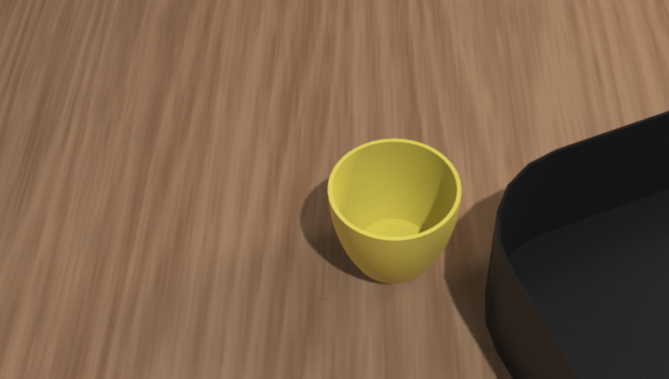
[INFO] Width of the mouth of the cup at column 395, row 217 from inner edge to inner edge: 6.1 cm
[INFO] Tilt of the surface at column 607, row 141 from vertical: 0°
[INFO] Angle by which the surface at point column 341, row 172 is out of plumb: 3°
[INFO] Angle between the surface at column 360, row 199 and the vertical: 16°
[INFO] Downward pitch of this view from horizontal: 50°
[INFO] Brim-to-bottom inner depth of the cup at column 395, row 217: 5.0 cm
